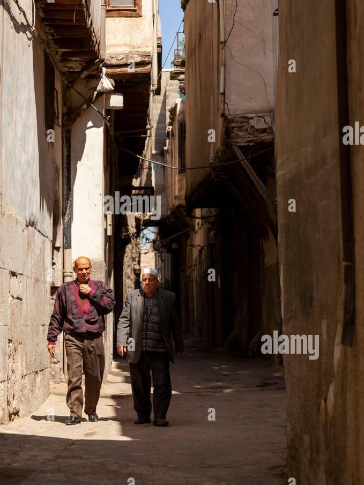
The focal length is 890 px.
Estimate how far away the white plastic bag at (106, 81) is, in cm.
1368.8
